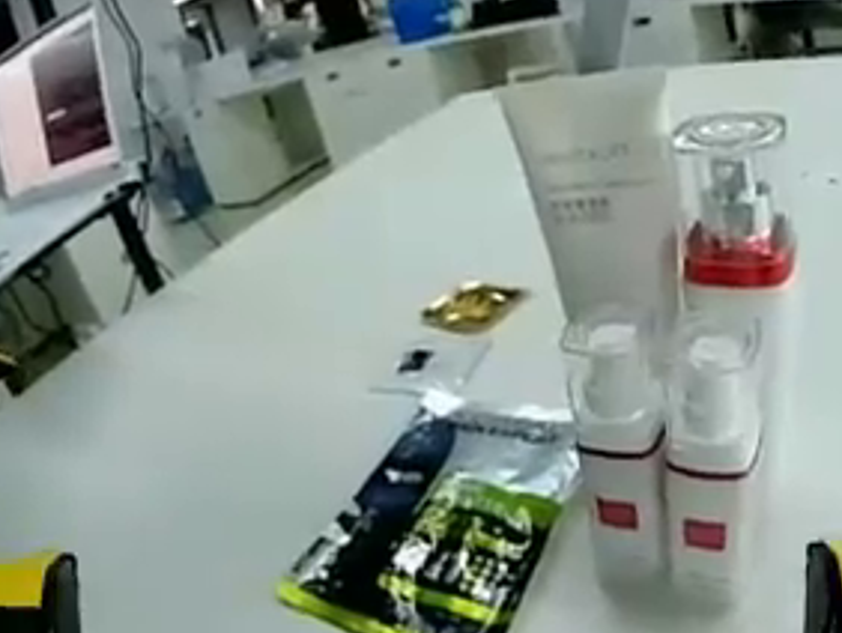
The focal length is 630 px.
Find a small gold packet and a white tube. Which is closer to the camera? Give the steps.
Small gold packet: at (479, 306), depth ≈ 47.7 cm
White tube: at (589, 135), depth ≈ 20.8 cm
Comparison: 20.8 < 47.7
Closer: white tube
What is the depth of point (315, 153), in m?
3.964
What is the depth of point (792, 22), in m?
2.593
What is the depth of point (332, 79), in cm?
296.5
